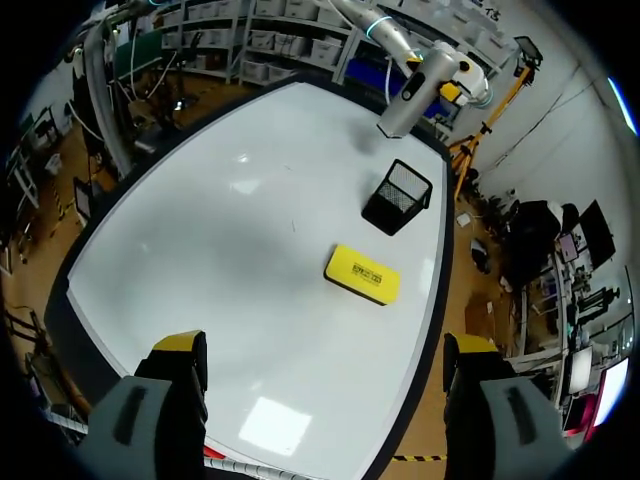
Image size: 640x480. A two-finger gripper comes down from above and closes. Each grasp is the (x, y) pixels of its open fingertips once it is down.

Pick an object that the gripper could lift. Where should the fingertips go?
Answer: [[379, 178], [423, 210]]

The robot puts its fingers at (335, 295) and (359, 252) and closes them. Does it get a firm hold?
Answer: Yes

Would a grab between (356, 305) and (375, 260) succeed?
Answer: Yes

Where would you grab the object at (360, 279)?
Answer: [[342, 300], [362, 252]]

